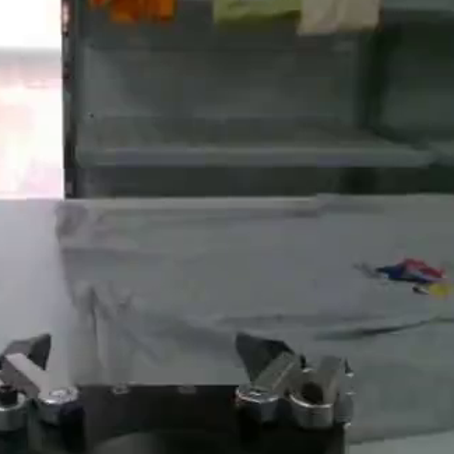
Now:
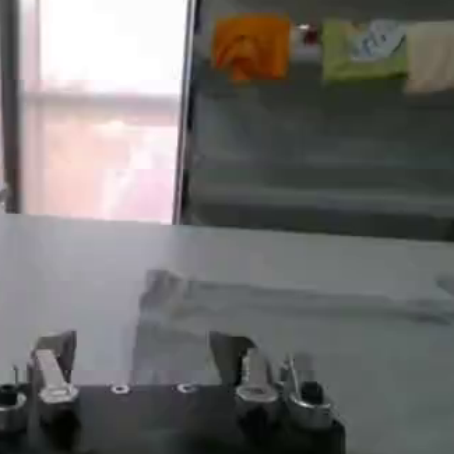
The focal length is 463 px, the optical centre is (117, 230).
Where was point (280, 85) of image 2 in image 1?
[169, 32]
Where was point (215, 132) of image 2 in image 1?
[104, 86]
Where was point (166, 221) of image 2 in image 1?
[55, 192]
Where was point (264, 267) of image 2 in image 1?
[149, 248]
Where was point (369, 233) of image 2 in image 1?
[267, 187]
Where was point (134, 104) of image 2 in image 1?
[12, 57]
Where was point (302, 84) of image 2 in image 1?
[192, 30]
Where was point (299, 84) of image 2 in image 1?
[189, 30]
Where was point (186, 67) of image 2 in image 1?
[64, 11]
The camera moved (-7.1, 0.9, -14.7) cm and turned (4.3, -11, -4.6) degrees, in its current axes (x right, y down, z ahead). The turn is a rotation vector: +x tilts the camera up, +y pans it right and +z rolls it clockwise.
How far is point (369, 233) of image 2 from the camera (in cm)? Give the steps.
Match in image 1: (267, 187)
Lens distortion: small
Without the rotation = (267, 187) rotated by (-4.3, 11, 4.6) degrees = (374, 237)
Disparity in x = 374 - 369 = 5 px, too small to triangulate
Depth: about 153.2 cm
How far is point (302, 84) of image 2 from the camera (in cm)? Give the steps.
Match in image 1: (192, 30)
Lens distortion: small
Without the rotation = (192, 30) rotated by (-4.3, 11, 4.6) degrees = (299, 71)
Disparity in y = 71 - 84 = -13 px
Pixels from centre = 71 - 230 = -159 px
Depth = (focal length * move down - pixels from centre * move ahead) / disparity = (463 * 0.9 - (-159) * (-14.7)) / (-13) = (416.7 - 2337.3) / (-13) = -1920.6 / (-13) = 147.7 cm
